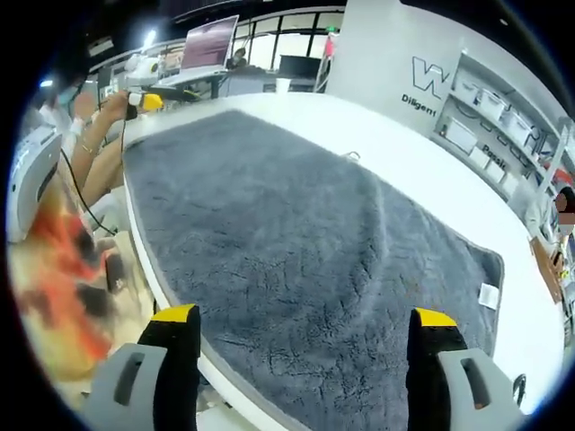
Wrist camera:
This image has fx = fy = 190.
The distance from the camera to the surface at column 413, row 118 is 194 centimeters.
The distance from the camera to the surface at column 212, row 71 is 46 centimeters.
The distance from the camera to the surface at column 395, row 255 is 18 centimeters.
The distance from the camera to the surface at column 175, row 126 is 37 centimeters.
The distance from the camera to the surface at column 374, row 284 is 16 centimeters.
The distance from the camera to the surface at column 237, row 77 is 189 centimeters.
